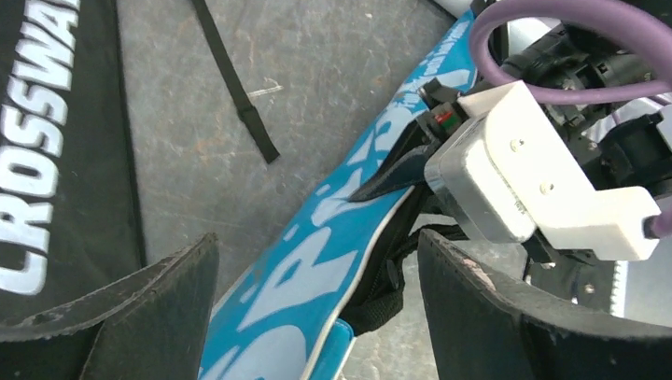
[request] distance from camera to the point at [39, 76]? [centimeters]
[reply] It's roughly 40.2 cm from the lens.
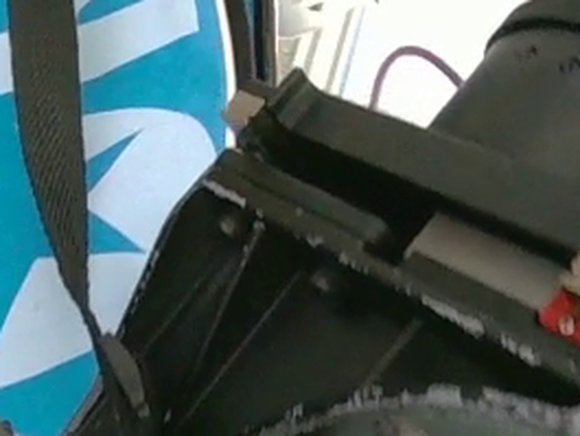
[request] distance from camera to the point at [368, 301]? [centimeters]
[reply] It's roughly 16.6 cm from the lens.
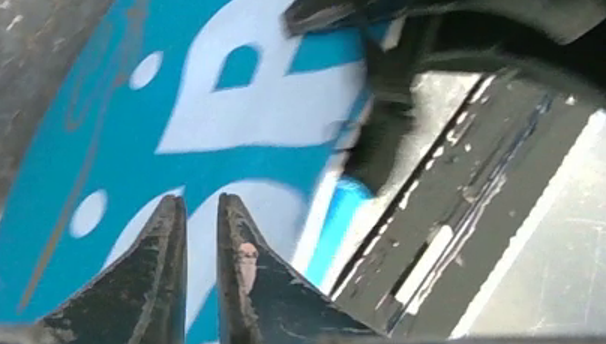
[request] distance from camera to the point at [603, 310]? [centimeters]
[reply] It's roughly 64.4 cm from the lens.
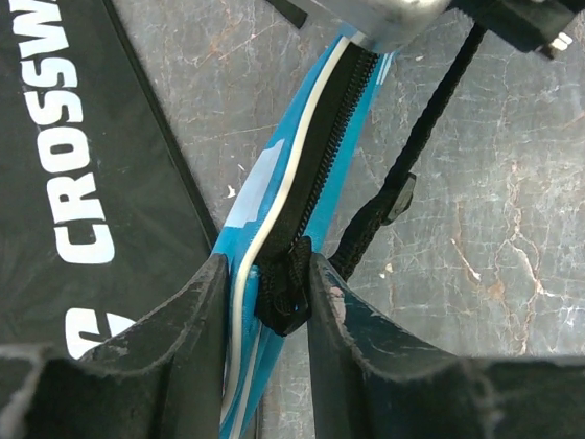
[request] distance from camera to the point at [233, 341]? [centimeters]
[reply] It's roughly 12.9 cm from the lens.
